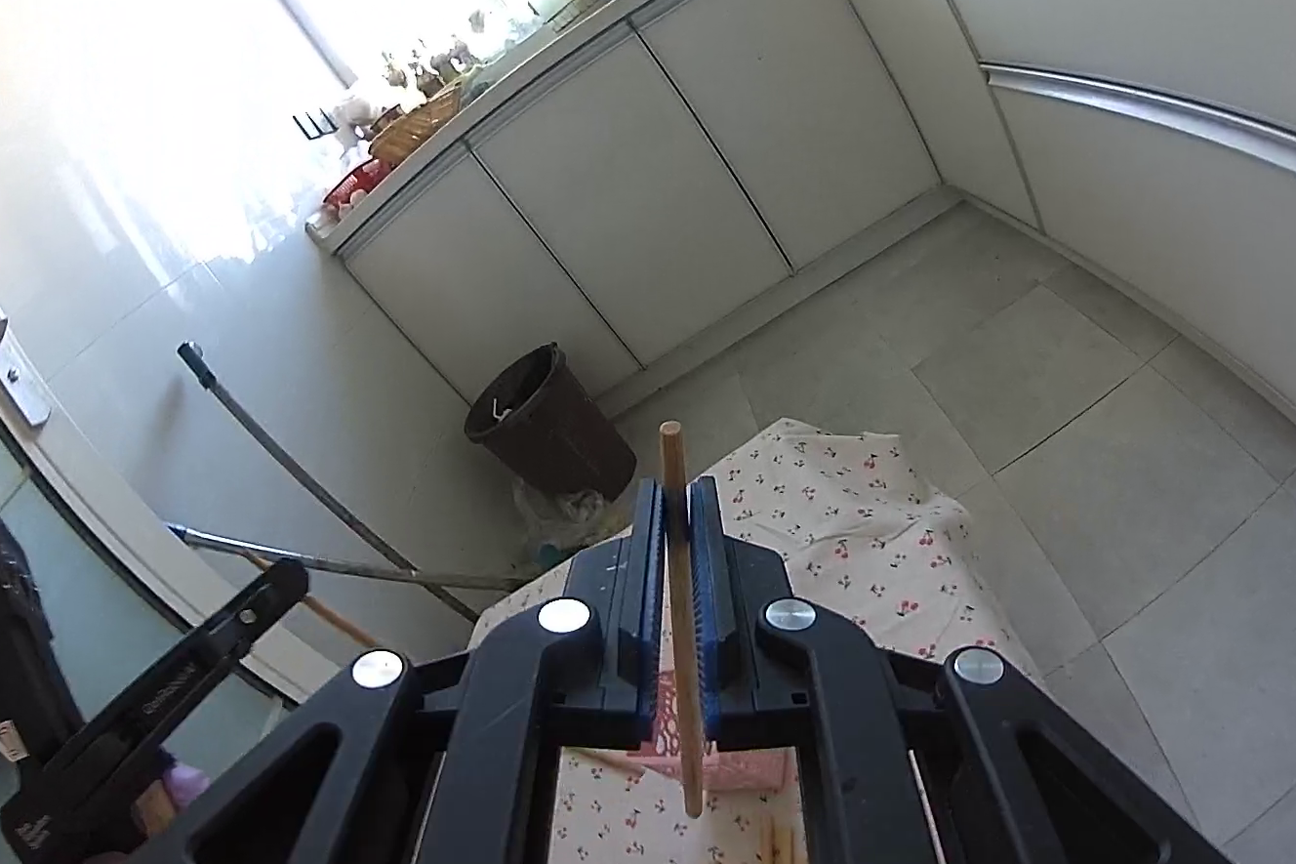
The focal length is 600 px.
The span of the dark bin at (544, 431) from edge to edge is 0.211 m.
